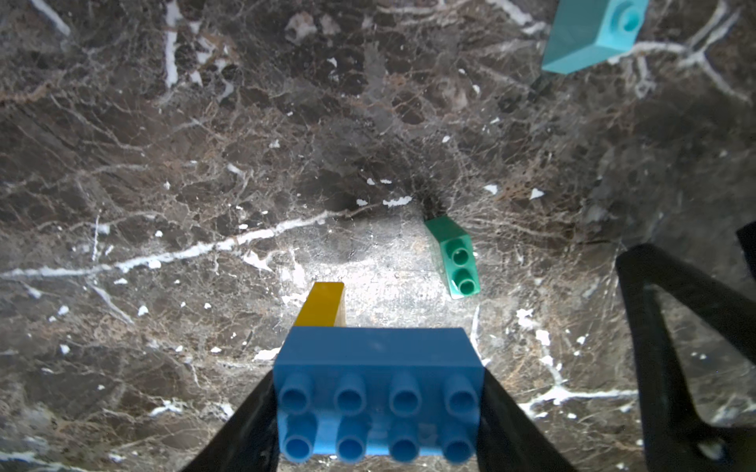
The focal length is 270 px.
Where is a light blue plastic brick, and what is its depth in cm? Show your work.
Position in the image: (379, 390)
Opposite edges: (276, 394), (480, 396)
Span in pixels = sqrt((480 - 276)**2 + (396 - 394)**2) = 204 px
Actual span ~ 5.8 cm
Distance from the camera = focal length * actual span / span in pixels = 270 * 5.8 / 204 = 7.7 cm
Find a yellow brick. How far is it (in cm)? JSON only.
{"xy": [321, 312], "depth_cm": 11.2}
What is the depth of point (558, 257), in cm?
17.6
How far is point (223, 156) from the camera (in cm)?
15.8
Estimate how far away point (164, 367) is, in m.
0.196
